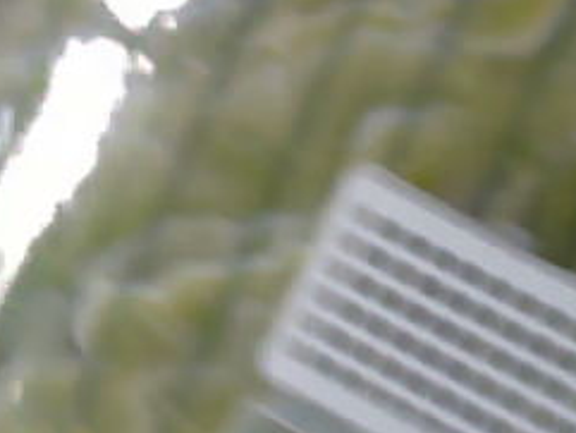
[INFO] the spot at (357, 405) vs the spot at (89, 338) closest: the spot at (357, 405)
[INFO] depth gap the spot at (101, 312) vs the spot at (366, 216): 8.8 cm
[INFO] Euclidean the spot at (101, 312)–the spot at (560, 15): 22.0 cm
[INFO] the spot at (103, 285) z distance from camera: 45.9 cm
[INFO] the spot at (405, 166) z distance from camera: 42.5 cm
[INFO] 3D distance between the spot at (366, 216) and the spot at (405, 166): 6.1 cm
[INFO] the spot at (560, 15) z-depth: 41.1 cm
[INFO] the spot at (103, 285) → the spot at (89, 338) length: 2.2 cm
